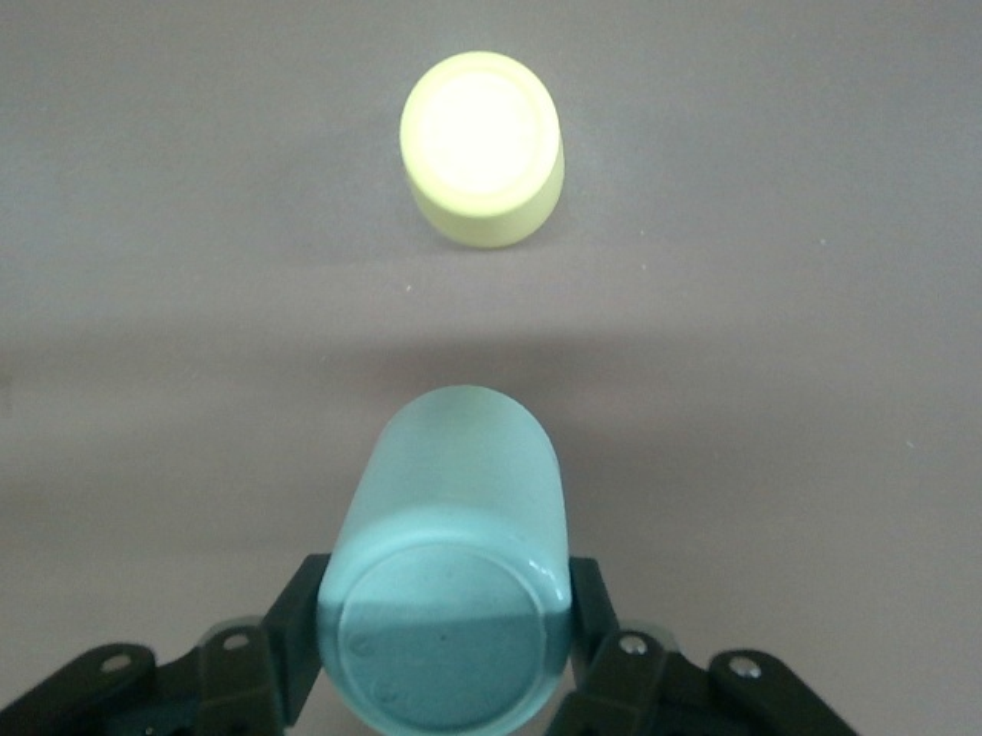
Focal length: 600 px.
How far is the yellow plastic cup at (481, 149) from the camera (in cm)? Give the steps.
Real span ≈ 5.8 cm
Edge pixels: (403, 161), (562, 138)
Span in the image = √((562 - 403)² + (161 - 138)²) = 161 px
Distance from the camera = focal length × real span / span in the image = 600 × 5.8 / 161 = 21.6 cm
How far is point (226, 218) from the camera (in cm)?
29.3
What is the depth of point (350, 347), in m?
0.304
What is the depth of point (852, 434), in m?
0.308
